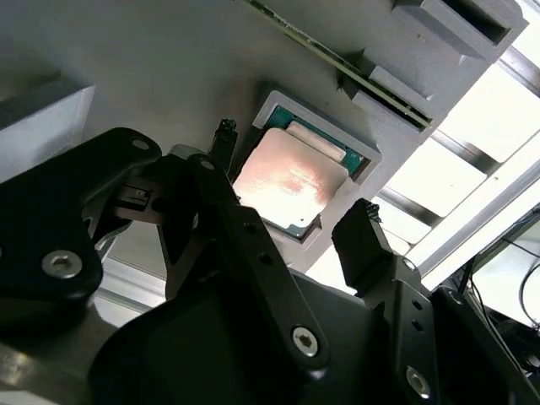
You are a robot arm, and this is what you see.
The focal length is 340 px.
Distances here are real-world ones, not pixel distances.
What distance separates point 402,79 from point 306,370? 126 mm
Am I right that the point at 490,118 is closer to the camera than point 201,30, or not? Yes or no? no
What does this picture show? A black robotic gripper is reaching toward a square metal-topped chip sitting in a grey holder, with a thin green board standing in a slot nearby.
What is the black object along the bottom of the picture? a robotic gripper
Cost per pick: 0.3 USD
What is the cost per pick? 0.3 USD
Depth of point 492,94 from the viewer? 151 mm
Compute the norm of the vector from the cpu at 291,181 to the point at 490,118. 100 mm
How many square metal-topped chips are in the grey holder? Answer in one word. One
